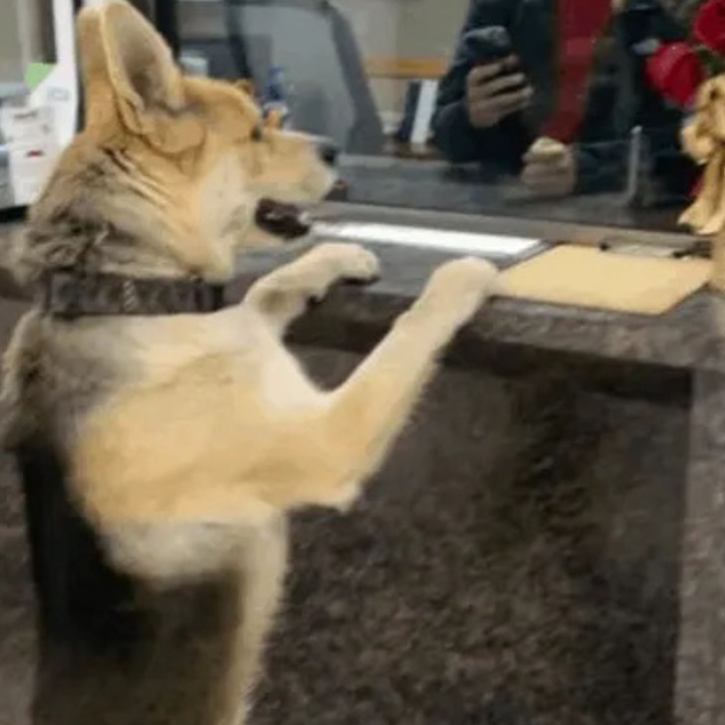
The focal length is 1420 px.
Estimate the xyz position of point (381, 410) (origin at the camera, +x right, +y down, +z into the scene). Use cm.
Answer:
(2, 5, 157)

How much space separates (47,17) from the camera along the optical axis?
2440 mm

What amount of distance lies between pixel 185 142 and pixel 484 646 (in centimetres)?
82

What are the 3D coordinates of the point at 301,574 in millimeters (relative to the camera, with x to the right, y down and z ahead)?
(-91, 315, 2107)

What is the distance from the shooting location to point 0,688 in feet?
8.42

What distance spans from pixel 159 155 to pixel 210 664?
1.90 feet

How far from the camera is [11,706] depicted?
101 inches

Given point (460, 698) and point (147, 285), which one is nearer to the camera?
point (147, 285)

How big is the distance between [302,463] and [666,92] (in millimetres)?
580

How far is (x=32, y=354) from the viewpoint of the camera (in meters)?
1.62

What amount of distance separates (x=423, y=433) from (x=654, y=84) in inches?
22.0

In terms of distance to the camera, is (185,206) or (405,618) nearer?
(185,206)

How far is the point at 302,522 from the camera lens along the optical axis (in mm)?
2079

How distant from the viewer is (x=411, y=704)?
205 centimetres

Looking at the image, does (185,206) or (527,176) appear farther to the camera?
(527,176)

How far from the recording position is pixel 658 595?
1815 mm

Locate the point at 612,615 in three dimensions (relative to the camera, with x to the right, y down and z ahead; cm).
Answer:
(33, 33, 185)

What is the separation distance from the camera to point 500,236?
2.03 metres

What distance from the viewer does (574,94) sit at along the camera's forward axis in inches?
79.9

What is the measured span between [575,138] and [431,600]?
686mm

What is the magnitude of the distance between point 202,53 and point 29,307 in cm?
54
